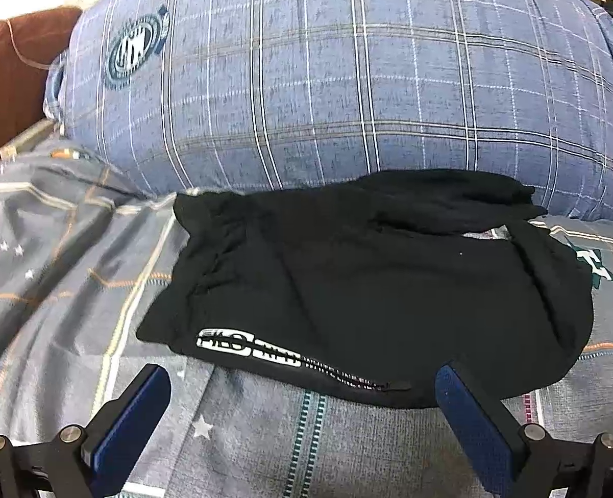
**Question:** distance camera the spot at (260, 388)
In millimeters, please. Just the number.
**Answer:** 200

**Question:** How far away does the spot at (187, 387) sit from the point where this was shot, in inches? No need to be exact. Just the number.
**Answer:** 8

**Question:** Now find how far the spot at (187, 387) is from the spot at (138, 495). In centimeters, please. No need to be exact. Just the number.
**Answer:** 9

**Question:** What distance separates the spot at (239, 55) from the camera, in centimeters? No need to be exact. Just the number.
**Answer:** 41

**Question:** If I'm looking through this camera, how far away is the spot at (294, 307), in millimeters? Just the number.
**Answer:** 232

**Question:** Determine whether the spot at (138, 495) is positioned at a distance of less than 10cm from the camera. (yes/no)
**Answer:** no

